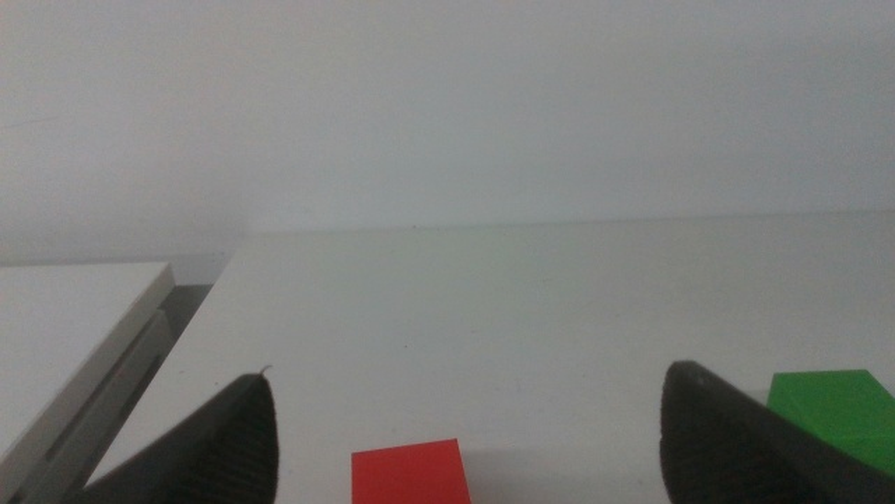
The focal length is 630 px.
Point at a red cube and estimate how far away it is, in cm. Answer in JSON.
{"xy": [407, 473], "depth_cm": 27.8}
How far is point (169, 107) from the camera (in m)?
0.584
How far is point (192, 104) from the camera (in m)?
0.583
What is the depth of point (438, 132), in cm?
60.3
